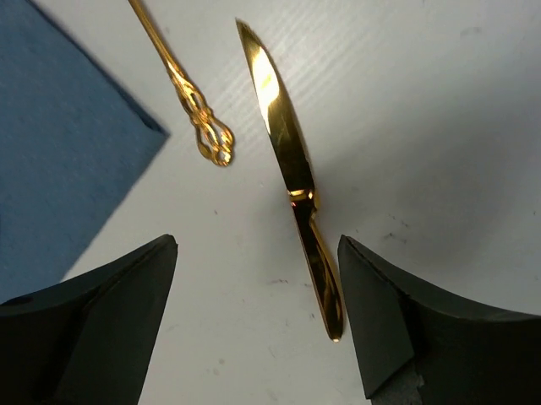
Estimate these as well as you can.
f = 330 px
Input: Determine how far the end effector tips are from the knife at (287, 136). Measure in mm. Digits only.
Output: 78
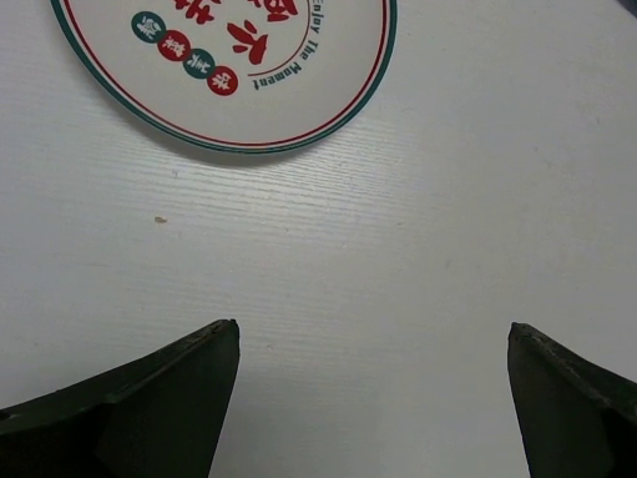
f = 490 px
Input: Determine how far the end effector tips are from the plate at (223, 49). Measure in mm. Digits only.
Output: 244
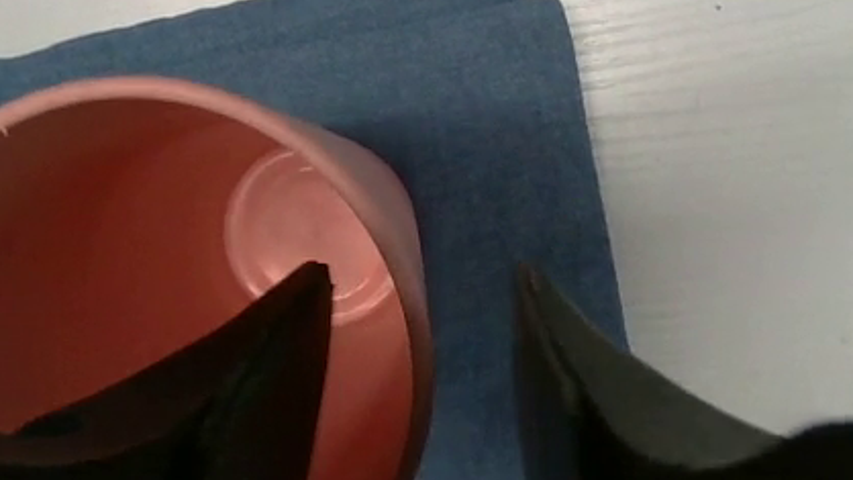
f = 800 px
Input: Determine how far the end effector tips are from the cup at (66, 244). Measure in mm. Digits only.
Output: 70
